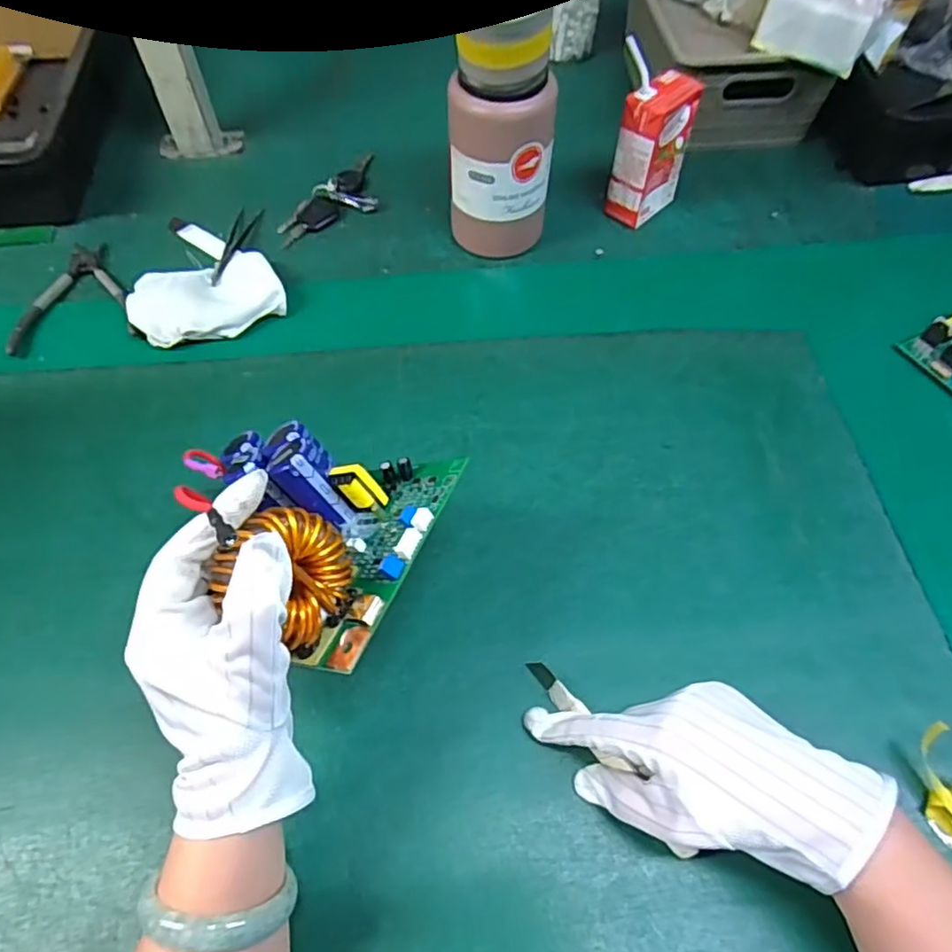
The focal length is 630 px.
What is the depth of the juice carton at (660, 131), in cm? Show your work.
Edges: (637, 39), (615, 220)
True size ≈ 16.5 cm
Size in pixels = sqrt((637 - 615)^2 + (220 - 39)^2) = 182 px
Distance = focal length * true size / size in pixels = 630 * 16.5 / 182 = 57.1 cm
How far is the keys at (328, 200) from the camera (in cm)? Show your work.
Edges: (277, 233), (368, 181)
True size ≈ 10.6 cm
Size in pixels = sqrt((368 - 277)^2 + (233 - 181)^2) = 105 px
Distance = focal length * true size / size in pixels = 630 * 10.6 / 105 = 63.6 cm
